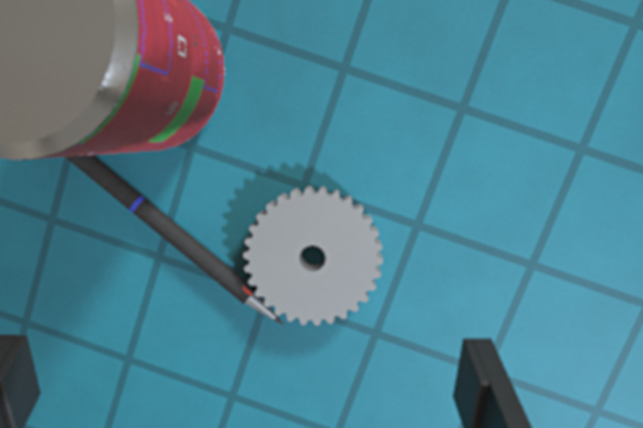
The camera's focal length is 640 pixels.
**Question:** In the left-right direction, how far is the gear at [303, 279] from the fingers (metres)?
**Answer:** Right by 0.018 metres.

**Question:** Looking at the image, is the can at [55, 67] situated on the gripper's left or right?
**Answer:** Left.

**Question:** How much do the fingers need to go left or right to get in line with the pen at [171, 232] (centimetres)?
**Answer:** Left by 3.9 centimetres.

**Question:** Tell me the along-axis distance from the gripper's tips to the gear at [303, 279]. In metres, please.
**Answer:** 0.098 metres.

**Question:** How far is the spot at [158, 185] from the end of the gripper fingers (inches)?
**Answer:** 5.4 inches.

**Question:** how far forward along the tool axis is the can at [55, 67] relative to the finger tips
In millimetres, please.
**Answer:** 26 millimetres.

